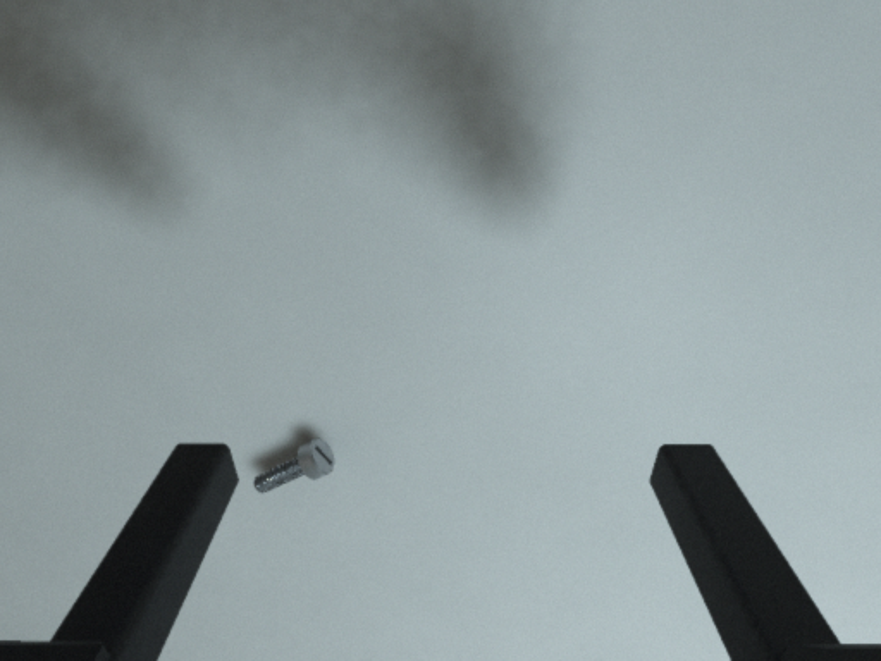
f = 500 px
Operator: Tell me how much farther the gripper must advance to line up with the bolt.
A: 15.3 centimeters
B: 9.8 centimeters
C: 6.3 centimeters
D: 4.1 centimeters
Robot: C
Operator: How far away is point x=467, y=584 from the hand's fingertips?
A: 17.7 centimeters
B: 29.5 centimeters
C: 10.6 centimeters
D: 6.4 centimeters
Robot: A
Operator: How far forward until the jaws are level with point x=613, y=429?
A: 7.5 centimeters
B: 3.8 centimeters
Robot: A
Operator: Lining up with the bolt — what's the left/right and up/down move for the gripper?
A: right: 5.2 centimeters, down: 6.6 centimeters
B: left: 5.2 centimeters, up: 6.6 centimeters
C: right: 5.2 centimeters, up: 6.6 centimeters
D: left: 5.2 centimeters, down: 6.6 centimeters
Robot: D
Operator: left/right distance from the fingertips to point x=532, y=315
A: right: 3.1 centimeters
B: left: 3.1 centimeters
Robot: A
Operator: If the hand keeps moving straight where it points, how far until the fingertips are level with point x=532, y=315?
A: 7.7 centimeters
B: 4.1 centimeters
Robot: A
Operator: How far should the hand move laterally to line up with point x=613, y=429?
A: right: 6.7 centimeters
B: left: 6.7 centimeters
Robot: A
